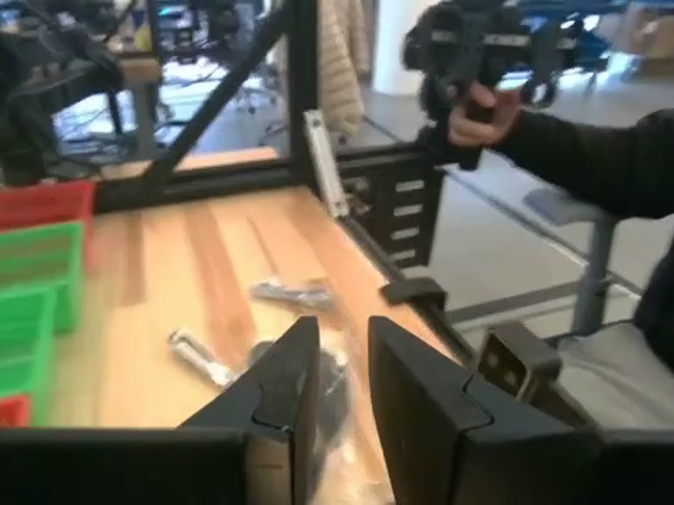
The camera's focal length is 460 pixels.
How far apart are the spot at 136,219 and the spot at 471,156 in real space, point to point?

roughly 50.9 centimeters

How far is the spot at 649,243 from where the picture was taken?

Somewhere near 206.9 centimeters.

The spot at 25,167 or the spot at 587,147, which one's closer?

the spot at 25,167

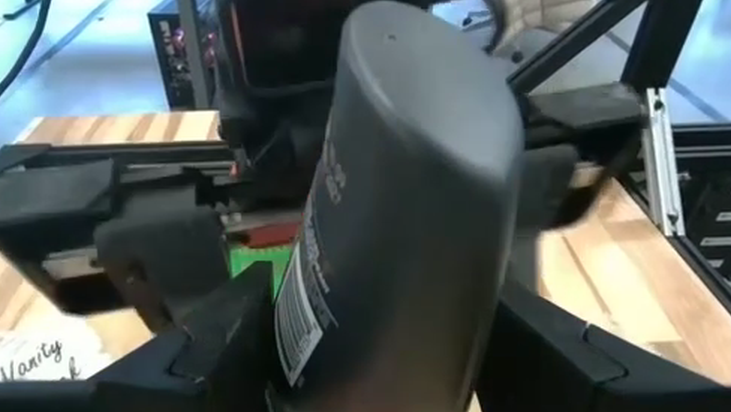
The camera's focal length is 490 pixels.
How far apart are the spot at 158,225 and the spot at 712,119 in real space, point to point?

roughly 280.0 centimeters

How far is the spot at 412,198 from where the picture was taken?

Somewhere near 6.1 centimeters.

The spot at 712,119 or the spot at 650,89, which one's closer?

the spot at 650,89

